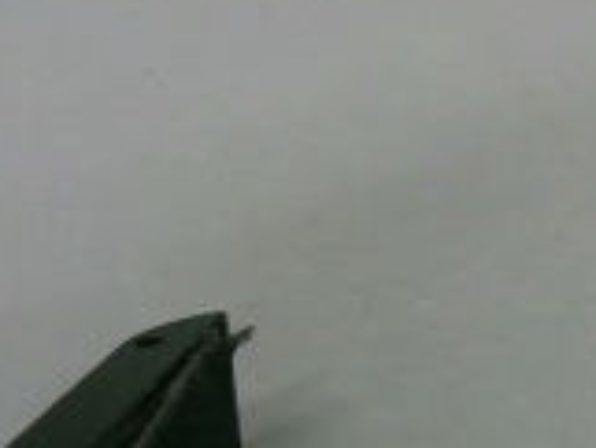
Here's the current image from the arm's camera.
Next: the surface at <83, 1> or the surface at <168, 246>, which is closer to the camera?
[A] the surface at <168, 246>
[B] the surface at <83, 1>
A
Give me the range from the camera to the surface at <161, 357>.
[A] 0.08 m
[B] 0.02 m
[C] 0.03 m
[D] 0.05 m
A
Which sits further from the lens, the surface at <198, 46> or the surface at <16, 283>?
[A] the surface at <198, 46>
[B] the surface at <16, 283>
A
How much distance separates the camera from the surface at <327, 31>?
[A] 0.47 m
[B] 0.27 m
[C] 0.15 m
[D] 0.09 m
C
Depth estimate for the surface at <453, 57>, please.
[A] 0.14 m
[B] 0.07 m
A
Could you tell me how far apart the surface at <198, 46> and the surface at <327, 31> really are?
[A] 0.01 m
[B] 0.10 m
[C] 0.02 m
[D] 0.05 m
C
